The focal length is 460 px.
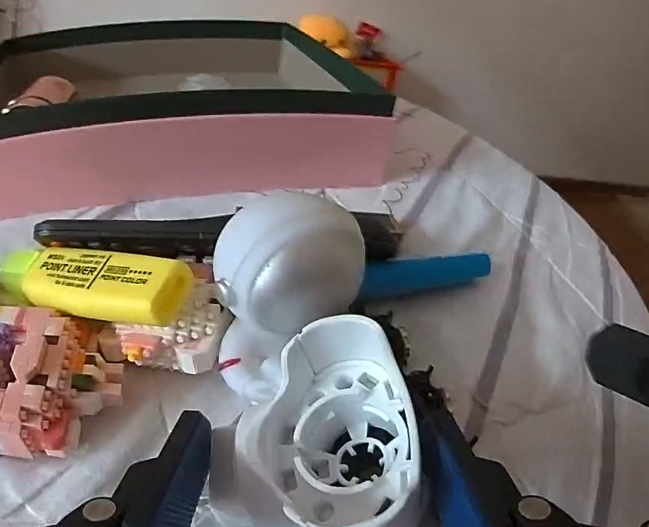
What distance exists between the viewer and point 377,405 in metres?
0.106

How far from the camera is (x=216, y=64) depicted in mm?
400

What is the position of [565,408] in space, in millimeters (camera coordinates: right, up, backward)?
(96, -55, -157)

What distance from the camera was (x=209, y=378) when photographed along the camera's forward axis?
0.146m

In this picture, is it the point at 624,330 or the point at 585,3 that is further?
the point at 585,3

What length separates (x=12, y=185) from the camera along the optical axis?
18.9 cm

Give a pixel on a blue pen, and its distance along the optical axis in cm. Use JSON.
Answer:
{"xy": [427, 271], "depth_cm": 18.6}

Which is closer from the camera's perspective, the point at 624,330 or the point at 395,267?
the point at 624,330

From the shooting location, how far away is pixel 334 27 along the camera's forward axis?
3.684ft

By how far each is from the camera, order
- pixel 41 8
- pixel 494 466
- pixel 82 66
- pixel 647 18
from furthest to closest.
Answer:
pixel 647 18 > pixel 41 8 > pixel 82 66 > pixel 494 466

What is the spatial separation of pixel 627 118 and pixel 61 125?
2.722 meters

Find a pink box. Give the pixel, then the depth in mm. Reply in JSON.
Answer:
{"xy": [145, 171], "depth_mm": 216}

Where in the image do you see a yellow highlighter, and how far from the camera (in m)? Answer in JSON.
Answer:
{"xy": [101, 279], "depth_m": 0.129}

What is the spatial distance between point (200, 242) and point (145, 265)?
0.141ft

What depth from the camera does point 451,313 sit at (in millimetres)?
190

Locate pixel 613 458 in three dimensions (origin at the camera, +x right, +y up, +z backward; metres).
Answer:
(0.113, -0.072, -0.139)

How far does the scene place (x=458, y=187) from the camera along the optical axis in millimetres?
290

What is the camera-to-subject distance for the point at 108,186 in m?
0.212

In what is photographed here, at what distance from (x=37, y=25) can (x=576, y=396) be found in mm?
1375

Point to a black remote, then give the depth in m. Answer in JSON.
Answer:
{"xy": [130, 238], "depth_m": 0.161}

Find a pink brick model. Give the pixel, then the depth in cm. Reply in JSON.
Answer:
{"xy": [19, 386], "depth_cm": 10.6}

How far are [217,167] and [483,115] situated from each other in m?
1.743
